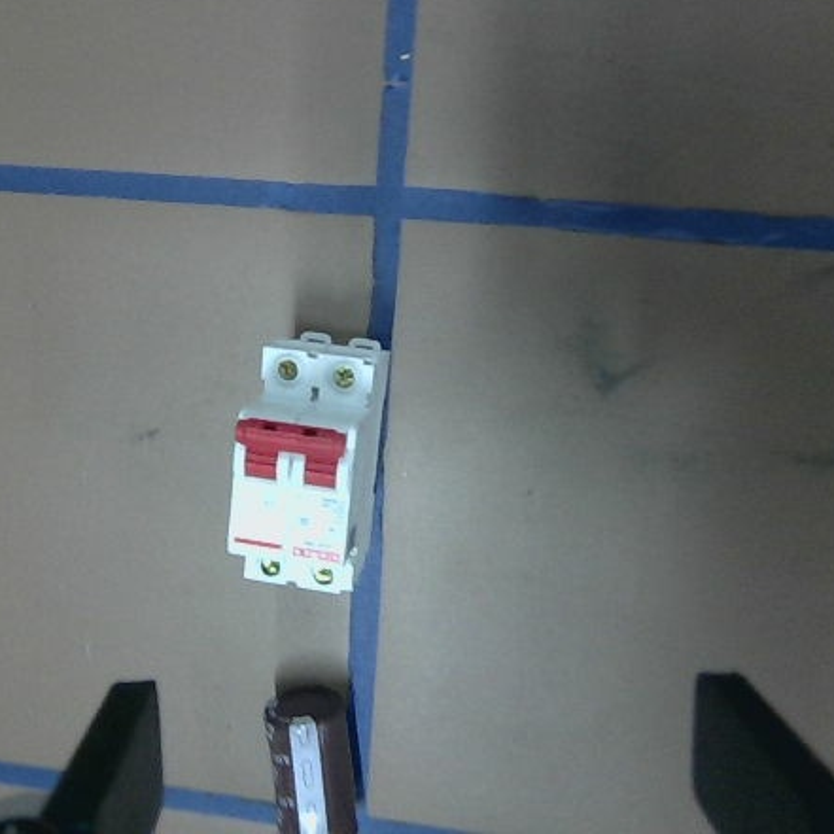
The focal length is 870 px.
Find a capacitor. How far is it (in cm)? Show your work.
Pixel: (305, 719)
Edge pixels: (272, 768), (351, 758)
Size in the image = √((351 - 272)² + (768 - 758)²) = 80 px
Physical size ≈ 2.9 cm
Depth = focal length · physical size / size in the image = 870 · 2.9 / 80 = 31.5 cm
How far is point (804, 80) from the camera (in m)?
0.28
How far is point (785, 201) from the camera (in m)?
0.29
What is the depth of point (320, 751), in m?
0.31
